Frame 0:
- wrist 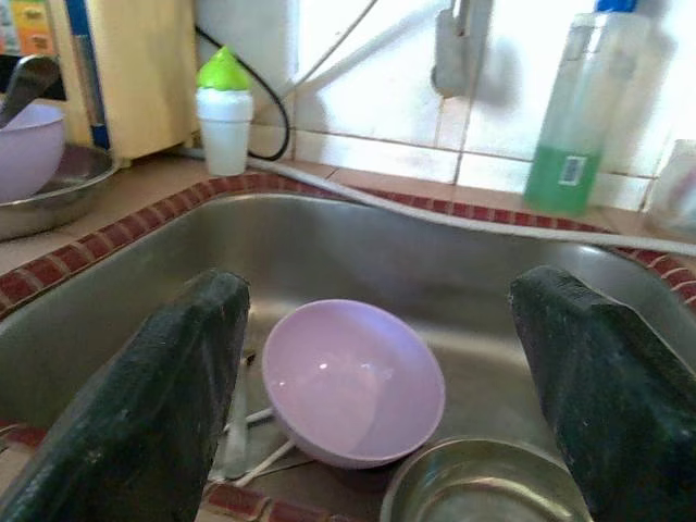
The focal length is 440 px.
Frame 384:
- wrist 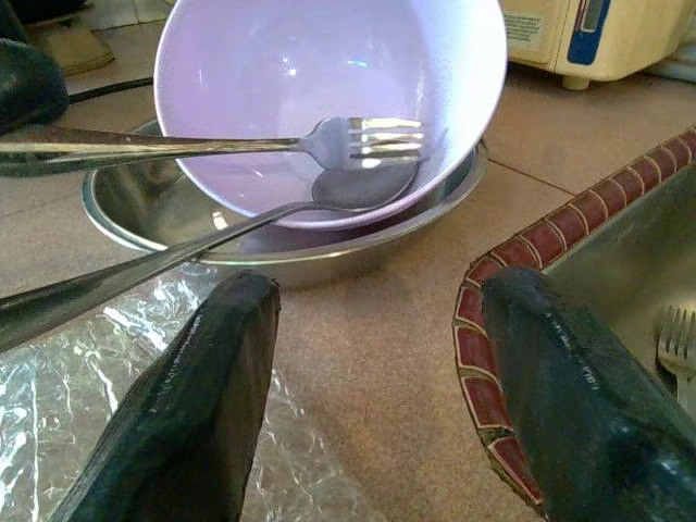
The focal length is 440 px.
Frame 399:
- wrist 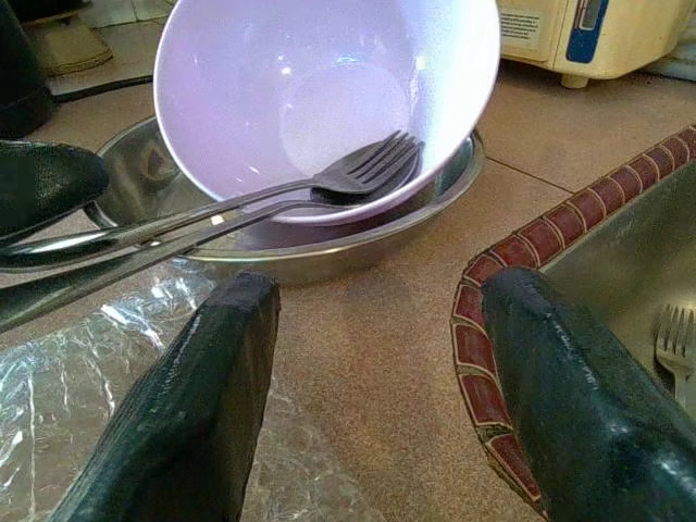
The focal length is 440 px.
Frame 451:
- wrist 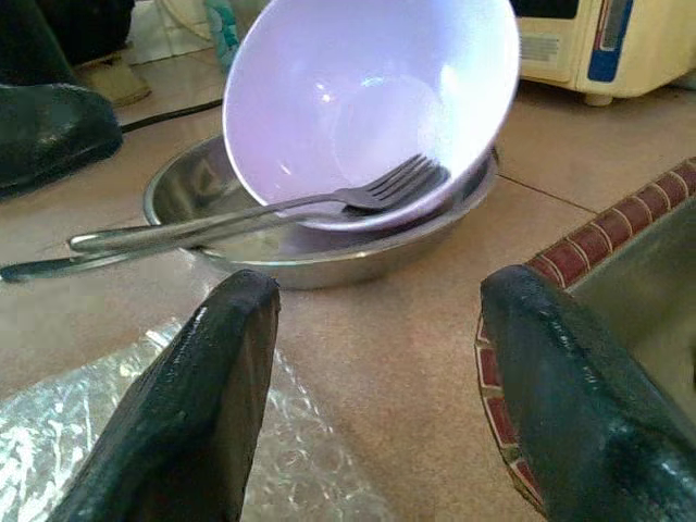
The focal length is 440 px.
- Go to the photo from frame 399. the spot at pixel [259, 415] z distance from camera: 8.6 centimetres.
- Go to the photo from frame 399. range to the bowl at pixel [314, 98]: 22.9 centimetres.
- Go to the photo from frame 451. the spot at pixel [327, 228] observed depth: 18.4 centimetres.
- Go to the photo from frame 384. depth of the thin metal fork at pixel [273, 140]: 18.1 centimetres.
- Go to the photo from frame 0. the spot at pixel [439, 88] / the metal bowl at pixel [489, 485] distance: 31.7 centimetres.
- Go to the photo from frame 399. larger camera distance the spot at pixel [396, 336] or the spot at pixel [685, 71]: The spot at pixel [685, 71].
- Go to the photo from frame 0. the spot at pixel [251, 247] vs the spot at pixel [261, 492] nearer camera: The spot at pixel [261, 492].
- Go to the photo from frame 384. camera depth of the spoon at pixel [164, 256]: 13.1 centimetres.
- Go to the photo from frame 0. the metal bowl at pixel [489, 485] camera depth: 29.8 centimetres.
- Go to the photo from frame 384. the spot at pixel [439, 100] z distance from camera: 19.2 centimetres.
